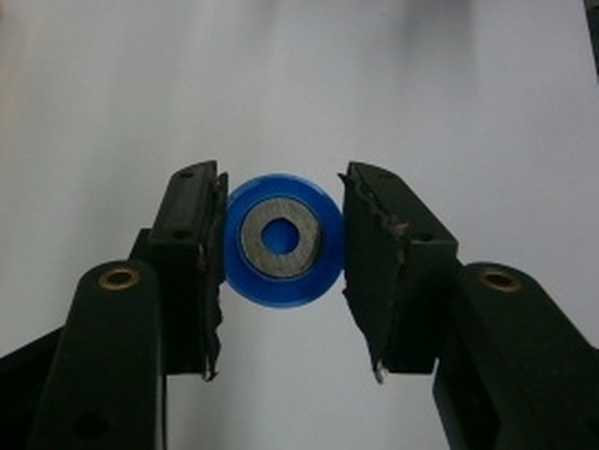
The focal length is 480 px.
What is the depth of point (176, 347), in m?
0.077
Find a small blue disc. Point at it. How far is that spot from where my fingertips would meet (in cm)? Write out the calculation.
Where the fingertips would meet: at (277, 218), depth ≈ 11.4 cm
Small blue disc: at (273, 290), depth ≈ 8.9 cm
Ahead = object depth - fingertip depth = 8.9 - 11.4 = -2.5 cm
Right of the fingertips ≈ -0.3 cm
Down from the fingertips ≈ 1.2 cm
Straight-line distance = √(ahead² + right² + down²) = √((-2.5)² + (-0.3)² + 1.2²) = 2.8 cm
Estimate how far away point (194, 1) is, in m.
0.299
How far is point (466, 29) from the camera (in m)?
0.271
